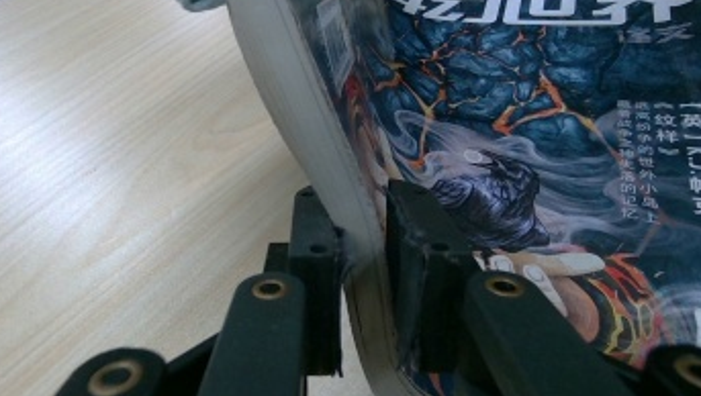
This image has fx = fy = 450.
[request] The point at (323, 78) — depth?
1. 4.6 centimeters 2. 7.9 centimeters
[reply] 2
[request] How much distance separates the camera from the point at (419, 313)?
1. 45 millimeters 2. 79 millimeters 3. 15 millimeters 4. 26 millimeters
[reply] 2
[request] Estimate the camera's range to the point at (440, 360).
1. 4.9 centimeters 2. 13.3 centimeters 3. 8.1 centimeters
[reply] 3
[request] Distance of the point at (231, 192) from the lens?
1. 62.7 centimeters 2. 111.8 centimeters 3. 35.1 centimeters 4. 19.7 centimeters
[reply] 4
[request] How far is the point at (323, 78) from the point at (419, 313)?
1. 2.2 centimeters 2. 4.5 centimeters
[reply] 2
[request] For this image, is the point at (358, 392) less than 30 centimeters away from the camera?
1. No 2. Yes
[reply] 2
